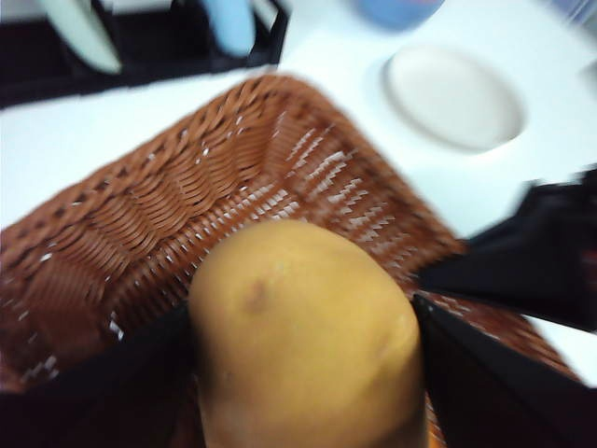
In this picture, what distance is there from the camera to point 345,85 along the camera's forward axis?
1.815 feet

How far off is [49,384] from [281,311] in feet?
0.158

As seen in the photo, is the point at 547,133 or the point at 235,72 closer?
the point at 235,72

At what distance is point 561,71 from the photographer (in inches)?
27.53

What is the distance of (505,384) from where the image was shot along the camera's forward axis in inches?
3.22

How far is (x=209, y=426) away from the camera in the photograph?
0.107 meters

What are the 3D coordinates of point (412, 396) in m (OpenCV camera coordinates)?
(0.027, 0.043, 0.107)

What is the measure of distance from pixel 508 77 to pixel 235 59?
0.424 m

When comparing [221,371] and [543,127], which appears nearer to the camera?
[221,371]

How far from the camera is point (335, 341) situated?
0.098 meters

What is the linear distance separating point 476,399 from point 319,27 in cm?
60.5

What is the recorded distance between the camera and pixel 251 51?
1.650 ft

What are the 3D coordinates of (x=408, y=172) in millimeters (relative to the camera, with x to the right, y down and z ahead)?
(119, -61, 492)

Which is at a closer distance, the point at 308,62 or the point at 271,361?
the point at 271,361

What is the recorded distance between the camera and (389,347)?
103 mm

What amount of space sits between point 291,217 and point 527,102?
0.465 meters

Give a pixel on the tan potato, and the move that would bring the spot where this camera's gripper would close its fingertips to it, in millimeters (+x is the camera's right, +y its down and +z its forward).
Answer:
(308, 337), offset (1, -1, -35)

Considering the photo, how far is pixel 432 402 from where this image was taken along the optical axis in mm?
116
